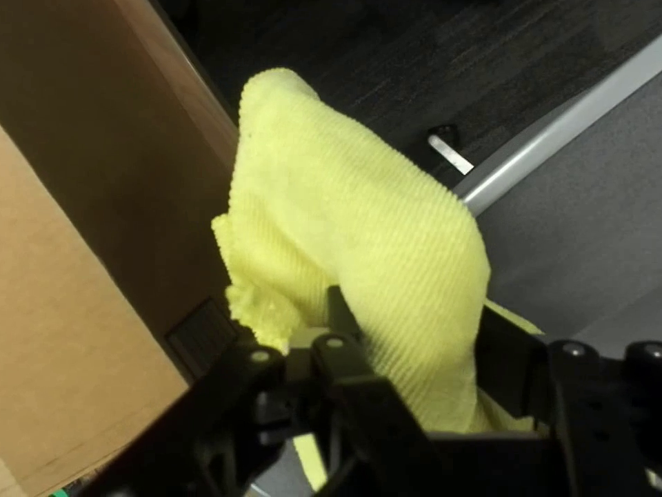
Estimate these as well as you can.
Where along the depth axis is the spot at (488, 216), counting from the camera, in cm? 16.1 centimetres
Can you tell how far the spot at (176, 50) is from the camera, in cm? 51.7 centimetres
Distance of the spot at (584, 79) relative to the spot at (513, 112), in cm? 15.8 centimetres
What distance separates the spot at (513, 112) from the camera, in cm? 117.8 centimetres
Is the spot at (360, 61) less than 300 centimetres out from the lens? yep
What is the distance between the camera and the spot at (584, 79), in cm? 114.1 centimetres
